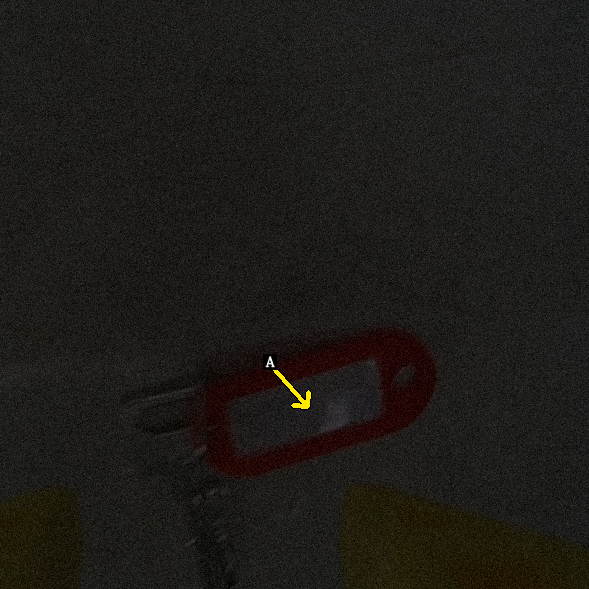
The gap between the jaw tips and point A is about 3.9 centimeters.
